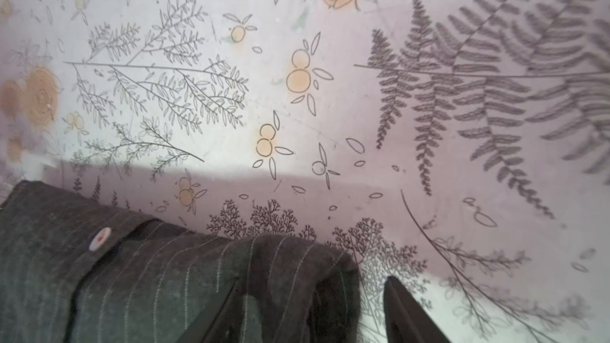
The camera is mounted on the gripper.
gap between jaw tips and the pale button?
Something like 10.9 cm.
Report fingertip-to-cloth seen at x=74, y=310 range.
Roughly 10.1 cm.
